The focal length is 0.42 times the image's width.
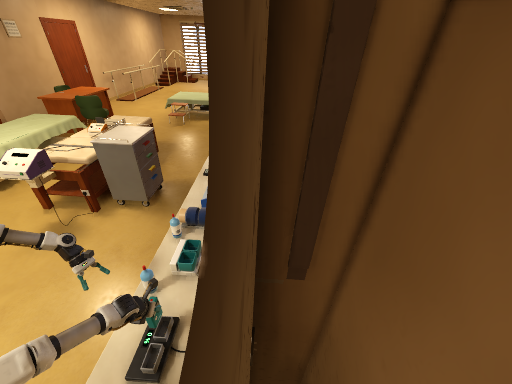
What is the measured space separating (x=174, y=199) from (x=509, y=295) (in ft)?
10.712

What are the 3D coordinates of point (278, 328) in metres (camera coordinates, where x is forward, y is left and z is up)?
(0.835, -0.083, -0.501)

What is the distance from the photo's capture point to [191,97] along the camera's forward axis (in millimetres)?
6351

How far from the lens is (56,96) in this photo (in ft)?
15.692

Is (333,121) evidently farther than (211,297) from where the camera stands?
Yes

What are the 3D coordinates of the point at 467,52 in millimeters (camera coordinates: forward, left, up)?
(283, -263, 173)

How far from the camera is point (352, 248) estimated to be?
0.590 metres

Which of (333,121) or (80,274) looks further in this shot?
(80,274)

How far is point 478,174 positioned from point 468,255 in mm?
94

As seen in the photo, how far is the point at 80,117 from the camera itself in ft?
16.574

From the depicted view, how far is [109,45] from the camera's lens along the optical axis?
7.559 metres

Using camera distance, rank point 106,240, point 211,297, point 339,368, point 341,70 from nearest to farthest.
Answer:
point 211,297 → point 341,70 → point 339,368 → point 106,240

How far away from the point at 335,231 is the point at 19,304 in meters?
2.661

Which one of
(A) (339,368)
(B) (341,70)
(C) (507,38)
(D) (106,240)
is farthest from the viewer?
(D) (106,240)

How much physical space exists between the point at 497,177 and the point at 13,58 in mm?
7491

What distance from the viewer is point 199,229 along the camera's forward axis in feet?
4.722

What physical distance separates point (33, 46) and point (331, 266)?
7.726 meters

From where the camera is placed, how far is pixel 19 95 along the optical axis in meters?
4.901

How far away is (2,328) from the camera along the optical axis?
68.04 inches

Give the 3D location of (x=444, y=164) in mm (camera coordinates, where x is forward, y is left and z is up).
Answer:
(309, -255, 37)

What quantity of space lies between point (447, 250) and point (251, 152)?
33.9cm

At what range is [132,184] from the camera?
2783mm

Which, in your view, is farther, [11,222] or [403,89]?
[11,222]
